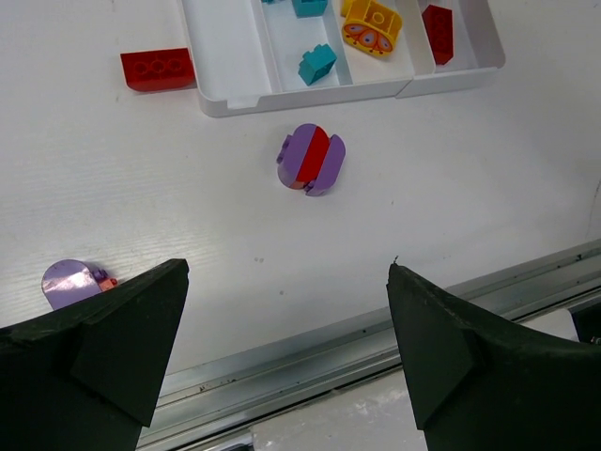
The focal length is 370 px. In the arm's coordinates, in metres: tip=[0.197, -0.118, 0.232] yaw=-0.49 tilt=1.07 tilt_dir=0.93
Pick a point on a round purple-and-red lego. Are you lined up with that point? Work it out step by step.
Round purple-and-red lego: pixel (312, 158)
Spot straight below the gripper: (236, 283)
Offset right in the image ≈ 0.068 m
Offset up in the image ≈ 0.123 m
Image right, in the arm's axes = (cos(yaw), sin(yaw)) = (cos(-0.49), sin(-0.49)) = (0.882, -0.471)
Image up, in the arm's axes = (-sin(yaw), cos(yaw)) = (0.471, 0.882)
Move = offset right × image right + offset up × image up = 0.068 × (0.882, -0.471) + 0.123 × (0.471, 0.882) = (0.118, 0.076) m
Target = tip + move = (0.197, -0.118) + (0.118, 0.076) = (0.315, -0.042) m
Length of the move = √(0.118² + 0.076²) = 0.140 m
Lined up (within 0.02 m)? 0.140 ≥ 0.02, so no
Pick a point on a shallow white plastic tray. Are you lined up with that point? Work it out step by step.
Shallow white plastic tray: pixel (283, 97)
Spot straight below the gripper: (236, 283)
Offset right in the image ≈ 0.038 m
Offset up in the image ≈ 0.187 m
Image right, in the arm's axes = (cos(yaw), sin(yaw)) = (cos(-0.49), sin(-0.49)) = (0.882, -0.471)
Image up, in the arm's axes = (-sin(yaw), cos(yaw)) = (0.471, 0.882)
Move = offset right × image right + offset up × image up = 0.038 × (0.882, -0.471) + 0.187 × (0.471, 0.882) = (0.122, 0.147) m
Target = tip + move = (0.197, -0.118) + (0.122, 0.147) = (0.319, 0.029) m
Length of the move = √(0.122² + 0.147²) = 0.191 m
Lined up (within 0.02 m)? 0.191 ≥ 0.02, so no
